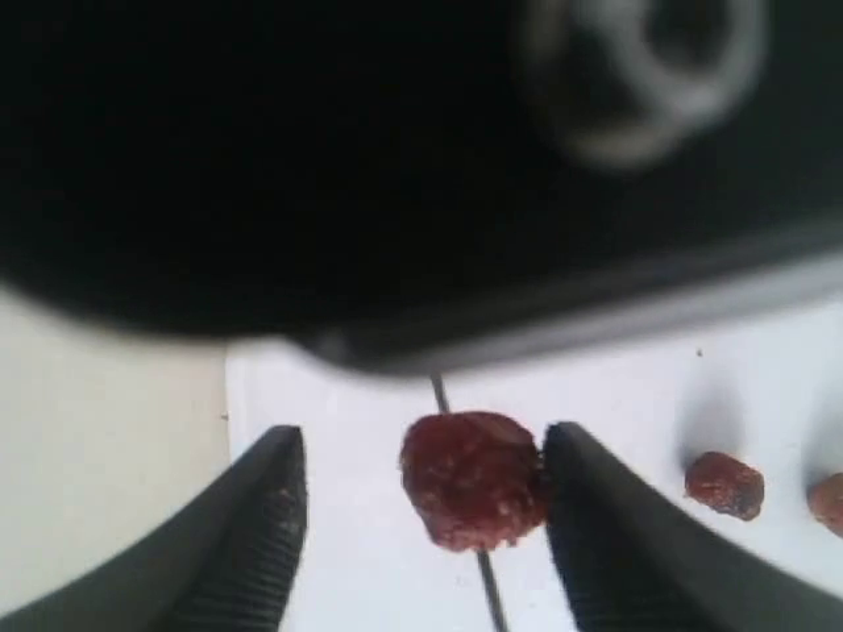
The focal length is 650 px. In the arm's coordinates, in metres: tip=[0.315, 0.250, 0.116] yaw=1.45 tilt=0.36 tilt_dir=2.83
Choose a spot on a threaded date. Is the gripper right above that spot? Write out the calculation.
Threaded date: at (473, 477)
Going straight down, the gripper lands at: (424, 464)
Gap right in the picture ≈ 0.009 m
Gap up in the picture ≈ -0.002 m
Picture right, in the arm's axes = (cos(yaw), sin(yaw)) = (cos(1.45), sin(1.45)) = (0.121, 0.993)
Picture up, in the arm's axes = (-sin(yaw), cos(yaw)) = (-0.993, 0.121)
Move = gap right × picture right + gap up × picture up = 0.009 × (0.121, 0.993) + (-0.002) × (-0.993, 0.121) = (0.003, 0.009) m
Target = tip + move = (0.315, 0.250) + (0.003, 0.009) = (0.318, 0.259) m
Length of the move = √(0.003² + 0.009²) = 0.009 m
Lined up (within 0.02 m)? 0.009 < 0.02, so yes
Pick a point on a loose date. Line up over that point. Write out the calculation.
Loose date: at (726, 482)
Going straight down, the gripper lands at: (424, 464)
Gap right in the picture ≈ 0.123 m
Gap up in the picture ≈ -0.035 m
Picture right, in the arm's axes = (cos(yaw), sin(yaw)) = (cos(1.45), sin(1.45)) = (0.121, 0.993)
Picture up, in the arm's axes = (-sin(yaw), cos(yaw)) = (-0.993, 0.121)
Move = gap right × picture right + gap up × picture up = 0.123 × (0.121, 0.993) + (-0.035) × (-0.993, 0.121) = (0.050, 0.118) m
Target = tip + move = (0.315, 0.250) + (0.050, 0.118) = (0.365, 0.368) m
Length of the move = √(0.050² + 0.118²) = 0.128 m
Already lined up (within 0.02 m)? 0.128 ≥ 0.02, so no
